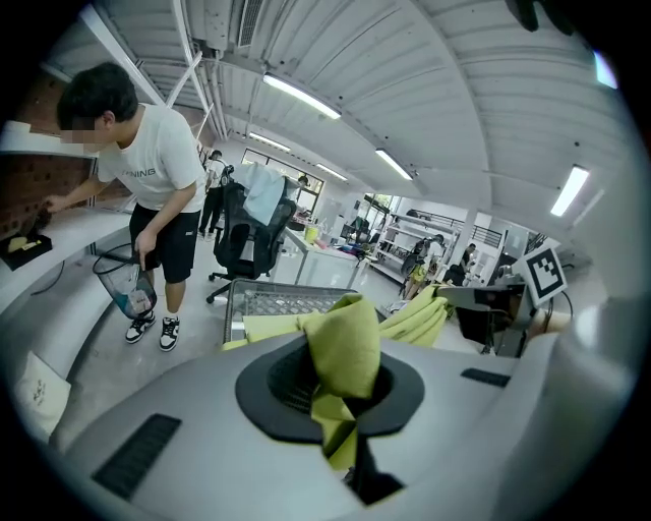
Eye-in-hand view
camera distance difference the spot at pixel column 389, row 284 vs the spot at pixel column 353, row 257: 2.45 m
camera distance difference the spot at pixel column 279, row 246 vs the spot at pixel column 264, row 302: 0.97 m
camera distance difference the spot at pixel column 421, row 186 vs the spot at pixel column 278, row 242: 2.10 m
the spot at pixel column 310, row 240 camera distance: 1.06 m
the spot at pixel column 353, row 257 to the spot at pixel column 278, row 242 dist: 0.71 m
